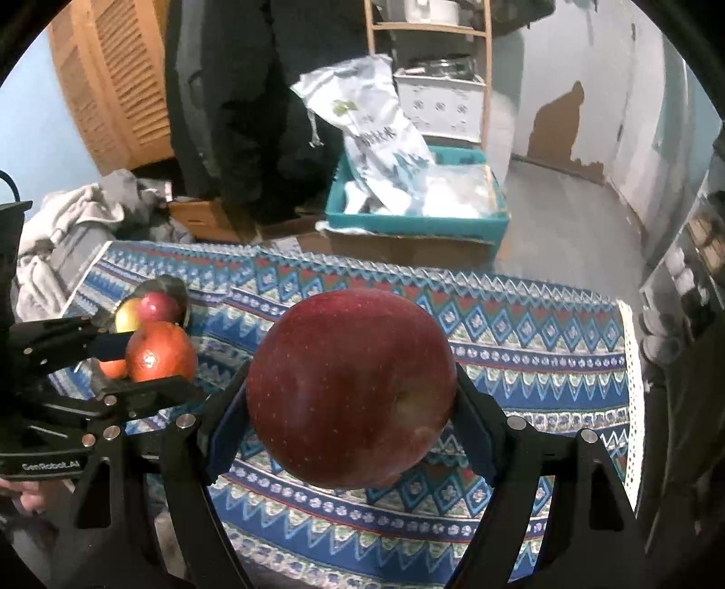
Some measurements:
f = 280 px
Question: How far is the spot at <299, 159> from where the picture was taken?
Answer: About 61.2 centimetres.

Question: Is the gap between the camera and the spot at <508, 194> smaller than 270 centimetres? Yes or no?
Answer: Yes.

Question: Distance of the spot at <310, 396> relative to the spot at <524, 143>?
Answer: About 170.7 centimetres.

Question: Is the spot at <218, 298> nearer the camera than the spot at <310, 396> is? Yes or no?
Answer: No.

Question: Estimate the real-world distance between the spot at <299, 159> and the spot at <338, 454>.
Answer: About 66.4 centimetres.

Question: how far away is the spot at <428, 325> from the camera in this shot
Answer: About 9.2 centimetres.

Question: I need to know: is the spot at <338, 454> over 4 centimetres from the camera? Yes or no?
Answer: Yes.

